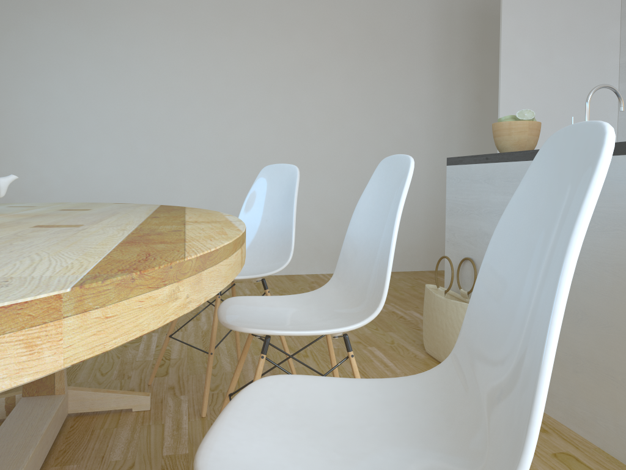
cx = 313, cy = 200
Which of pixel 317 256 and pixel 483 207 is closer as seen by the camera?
pixel 483 207

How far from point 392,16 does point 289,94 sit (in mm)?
1212

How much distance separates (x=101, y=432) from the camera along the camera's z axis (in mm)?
1759

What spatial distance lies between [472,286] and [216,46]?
316cm

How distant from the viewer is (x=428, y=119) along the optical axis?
16.6ft

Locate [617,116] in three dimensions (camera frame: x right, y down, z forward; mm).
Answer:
(2217, -612, 3936)

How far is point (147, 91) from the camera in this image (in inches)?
176

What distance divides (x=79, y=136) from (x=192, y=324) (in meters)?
2.12

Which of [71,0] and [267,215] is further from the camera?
[71,0]

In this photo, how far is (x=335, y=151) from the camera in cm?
486

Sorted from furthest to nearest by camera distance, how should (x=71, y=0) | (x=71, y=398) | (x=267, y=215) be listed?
(x=71, y=0)
(x=267, y=215)
(x=71, y=398)

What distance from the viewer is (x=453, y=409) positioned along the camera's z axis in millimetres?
832

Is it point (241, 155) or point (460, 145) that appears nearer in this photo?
point (241, 155)

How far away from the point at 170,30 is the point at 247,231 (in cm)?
276

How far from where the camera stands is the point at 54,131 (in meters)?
4.32

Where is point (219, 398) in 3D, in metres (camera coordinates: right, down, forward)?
(-0.36, 0.75, 2.05)

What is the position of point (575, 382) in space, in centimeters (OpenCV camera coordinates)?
(87, 60, 180)

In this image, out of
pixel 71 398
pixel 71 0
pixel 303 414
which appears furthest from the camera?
pixel 71 0

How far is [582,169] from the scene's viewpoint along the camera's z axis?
64 cm

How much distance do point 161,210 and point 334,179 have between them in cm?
325

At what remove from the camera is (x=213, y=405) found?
1.98 metres

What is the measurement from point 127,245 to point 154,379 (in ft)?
5.41

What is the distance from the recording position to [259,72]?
4.68 meters
